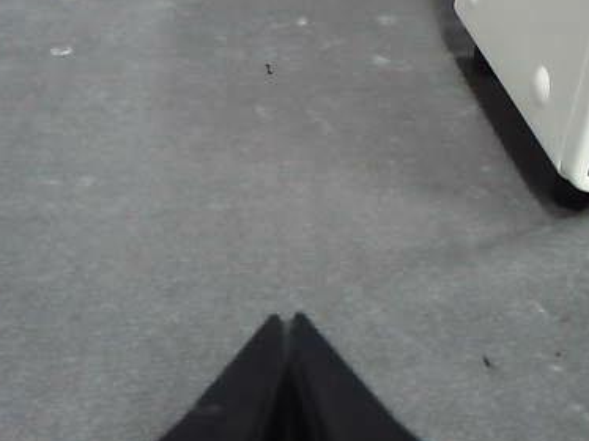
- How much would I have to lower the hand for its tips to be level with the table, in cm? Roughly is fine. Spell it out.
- twelve centimetres
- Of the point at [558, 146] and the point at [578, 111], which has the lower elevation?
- the point at [558, 146]
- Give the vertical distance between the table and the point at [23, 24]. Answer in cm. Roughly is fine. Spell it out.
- zero centimetres
